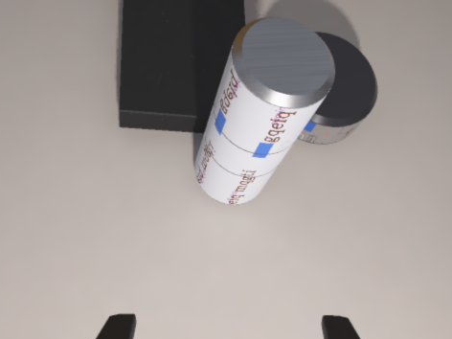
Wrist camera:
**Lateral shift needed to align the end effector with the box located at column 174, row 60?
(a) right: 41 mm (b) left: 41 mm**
(b)

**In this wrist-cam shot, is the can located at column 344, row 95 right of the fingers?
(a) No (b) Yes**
(b)

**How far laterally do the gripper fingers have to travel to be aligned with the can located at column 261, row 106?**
Right: 15 mm.

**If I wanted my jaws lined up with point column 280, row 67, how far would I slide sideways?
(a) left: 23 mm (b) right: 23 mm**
(b)

